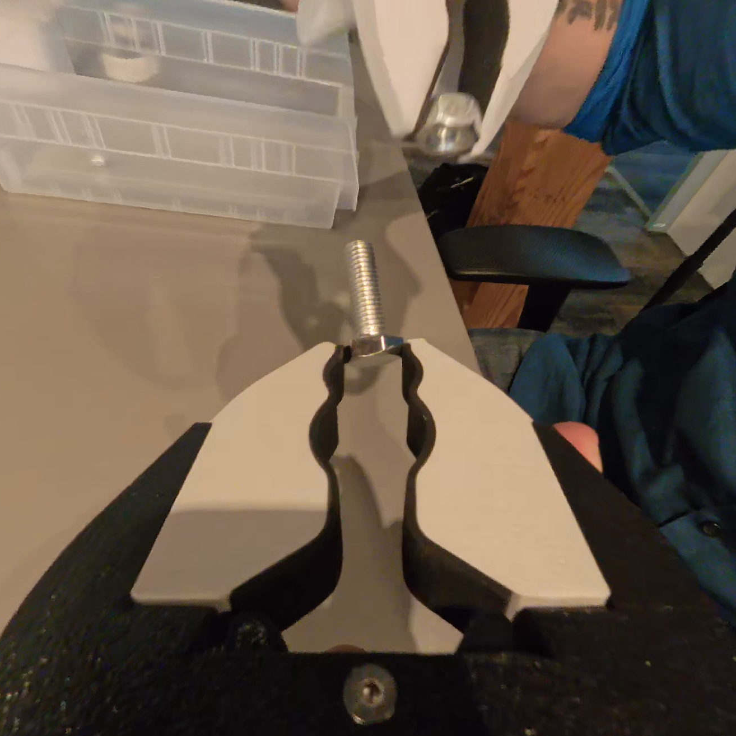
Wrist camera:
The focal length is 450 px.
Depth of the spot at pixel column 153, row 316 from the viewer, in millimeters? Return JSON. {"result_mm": 322}
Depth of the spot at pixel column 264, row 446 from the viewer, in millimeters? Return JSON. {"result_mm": 88}
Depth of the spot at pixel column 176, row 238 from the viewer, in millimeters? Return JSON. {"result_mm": 377}
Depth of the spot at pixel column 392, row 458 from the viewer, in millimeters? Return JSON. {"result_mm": 280}
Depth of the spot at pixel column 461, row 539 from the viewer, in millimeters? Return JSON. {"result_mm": 69}
